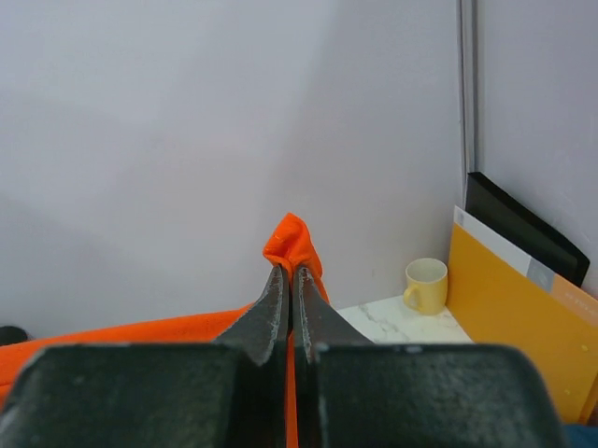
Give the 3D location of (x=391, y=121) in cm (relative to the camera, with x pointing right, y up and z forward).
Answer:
(16.6, 18.3, 64.4)

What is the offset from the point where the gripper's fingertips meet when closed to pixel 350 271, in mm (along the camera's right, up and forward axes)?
(119, -80, 650)

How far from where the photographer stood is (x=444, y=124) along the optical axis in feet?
2.14

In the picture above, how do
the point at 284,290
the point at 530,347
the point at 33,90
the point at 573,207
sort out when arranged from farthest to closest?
1. the point at 33,90
2. the point at 530,347
3. the point at 573,207
4. the point at 284,290

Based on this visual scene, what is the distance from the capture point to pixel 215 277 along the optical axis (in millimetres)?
785

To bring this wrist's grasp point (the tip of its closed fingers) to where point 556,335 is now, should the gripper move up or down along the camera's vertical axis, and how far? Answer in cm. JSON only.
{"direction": "down", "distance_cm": 13.1}

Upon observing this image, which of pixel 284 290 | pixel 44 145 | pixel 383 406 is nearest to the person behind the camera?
pixel 383 406

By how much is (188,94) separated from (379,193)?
390 millimetres

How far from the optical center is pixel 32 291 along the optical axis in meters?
0.78

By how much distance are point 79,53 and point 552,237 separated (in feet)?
2.44

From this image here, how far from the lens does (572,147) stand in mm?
437

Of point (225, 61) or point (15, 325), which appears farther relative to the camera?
point (15, 325)

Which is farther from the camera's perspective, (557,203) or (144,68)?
(144,68)

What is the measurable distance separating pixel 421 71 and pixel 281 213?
353 millimetres

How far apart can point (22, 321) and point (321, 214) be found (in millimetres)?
714

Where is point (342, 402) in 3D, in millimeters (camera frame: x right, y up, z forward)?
(4, -15, 31)

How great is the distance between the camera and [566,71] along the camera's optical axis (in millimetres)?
421

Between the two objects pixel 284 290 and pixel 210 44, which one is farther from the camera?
pixel 210 44

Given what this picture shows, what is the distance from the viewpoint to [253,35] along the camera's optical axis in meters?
0.57

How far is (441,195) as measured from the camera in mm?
722

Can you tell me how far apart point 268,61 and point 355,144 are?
206 millimetres

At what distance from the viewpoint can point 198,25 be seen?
1.822 feet

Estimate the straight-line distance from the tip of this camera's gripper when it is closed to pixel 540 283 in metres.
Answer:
0.50

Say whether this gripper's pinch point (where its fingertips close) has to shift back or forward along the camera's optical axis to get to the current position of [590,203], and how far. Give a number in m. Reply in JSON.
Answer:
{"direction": "forward", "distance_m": 0.279}

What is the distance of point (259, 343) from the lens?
7.6 centimetres

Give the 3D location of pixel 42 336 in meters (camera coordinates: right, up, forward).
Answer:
(-0.592, -0.259, 0.839)

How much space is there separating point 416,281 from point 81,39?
0.71 m
